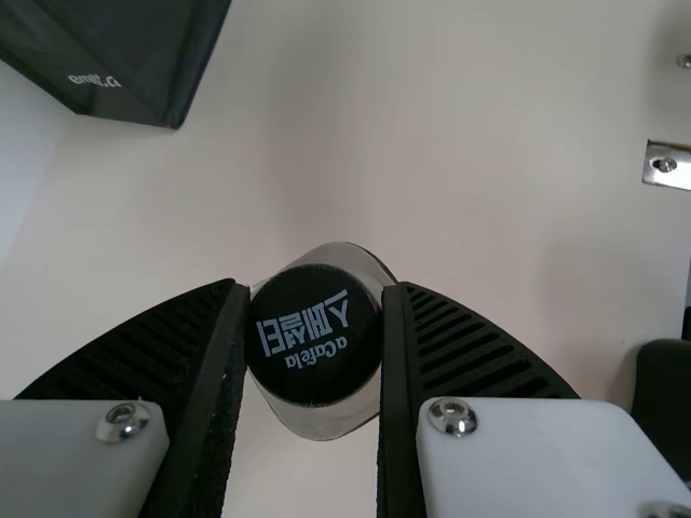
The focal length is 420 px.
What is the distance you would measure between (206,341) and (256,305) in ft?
0.078

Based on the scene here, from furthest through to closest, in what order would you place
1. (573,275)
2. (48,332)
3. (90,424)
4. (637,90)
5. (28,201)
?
(28,201)
(48,332)
(637,90)
(573,275)
(90,424)

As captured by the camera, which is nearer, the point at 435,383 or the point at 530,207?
the point at 435,383

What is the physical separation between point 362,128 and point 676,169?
0.259m

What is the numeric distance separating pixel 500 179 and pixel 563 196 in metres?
0.051

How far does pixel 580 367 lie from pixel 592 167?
161 millimetres

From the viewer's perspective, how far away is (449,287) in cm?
33.9

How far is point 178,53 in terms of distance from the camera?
1.328 feet

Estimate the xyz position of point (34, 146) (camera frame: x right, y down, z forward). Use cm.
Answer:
(-31.5, -10.8, 42.1)

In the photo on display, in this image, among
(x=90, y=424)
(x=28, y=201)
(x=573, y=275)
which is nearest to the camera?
(x=90, y=424)

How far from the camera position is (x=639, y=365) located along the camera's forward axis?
30.0 cm

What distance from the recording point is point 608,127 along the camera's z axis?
0.349 meters

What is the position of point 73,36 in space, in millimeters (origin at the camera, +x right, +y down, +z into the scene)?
(-207, -165, 318)

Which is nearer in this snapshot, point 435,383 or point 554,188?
point 435,383

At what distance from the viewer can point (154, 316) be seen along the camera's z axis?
10.4 cm

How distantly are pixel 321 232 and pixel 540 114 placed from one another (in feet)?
0.707

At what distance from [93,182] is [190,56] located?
0.162 m

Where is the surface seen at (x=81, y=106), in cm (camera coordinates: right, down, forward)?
(-27.7, -15.3, 43.7)

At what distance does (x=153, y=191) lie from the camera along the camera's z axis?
0.412 m

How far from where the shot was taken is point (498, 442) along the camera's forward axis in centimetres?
6.3

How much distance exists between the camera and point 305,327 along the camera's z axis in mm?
116

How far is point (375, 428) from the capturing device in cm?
32.3

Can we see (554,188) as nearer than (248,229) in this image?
Yes
